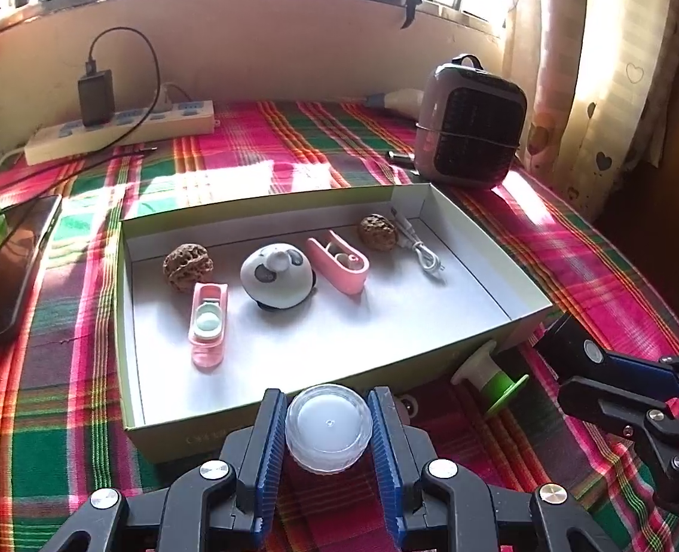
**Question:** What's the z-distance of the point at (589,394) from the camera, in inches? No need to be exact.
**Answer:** 5 in

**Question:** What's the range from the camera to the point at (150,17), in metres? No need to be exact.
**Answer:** 0.38 m

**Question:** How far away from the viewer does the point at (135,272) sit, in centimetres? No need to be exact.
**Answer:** 22 cm

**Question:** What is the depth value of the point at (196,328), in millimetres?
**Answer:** 167 mm

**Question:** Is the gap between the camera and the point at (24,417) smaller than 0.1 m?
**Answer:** no

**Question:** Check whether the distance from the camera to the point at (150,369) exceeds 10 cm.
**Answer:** yes

